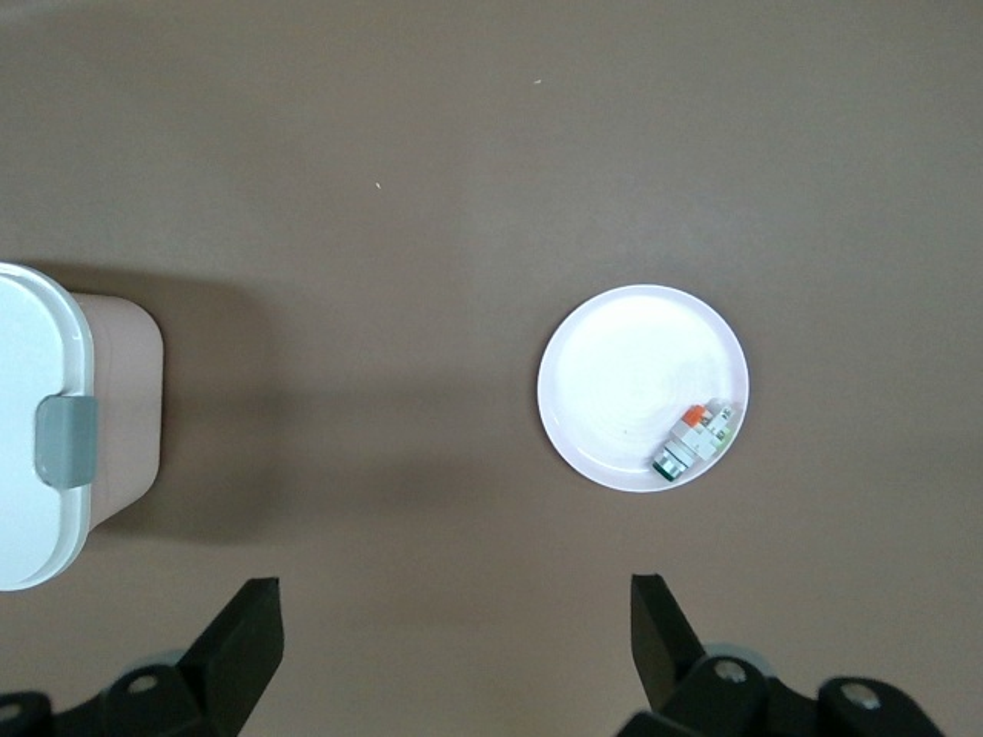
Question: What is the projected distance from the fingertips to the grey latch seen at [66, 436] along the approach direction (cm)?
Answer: 24.7

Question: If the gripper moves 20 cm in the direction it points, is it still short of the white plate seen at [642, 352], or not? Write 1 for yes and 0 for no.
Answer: 1

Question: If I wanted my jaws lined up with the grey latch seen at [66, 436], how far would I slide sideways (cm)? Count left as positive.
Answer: +28.4

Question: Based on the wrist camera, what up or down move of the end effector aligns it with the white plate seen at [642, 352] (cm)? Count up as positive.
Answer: +3.3

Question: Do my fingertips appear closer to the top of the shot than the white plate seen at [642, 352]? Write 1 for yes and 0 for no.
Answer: 0

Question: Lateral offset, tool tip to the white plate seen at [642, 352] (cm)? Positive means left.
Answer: -14.8

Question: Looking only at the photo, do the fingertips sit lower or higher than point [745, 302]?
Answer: lower

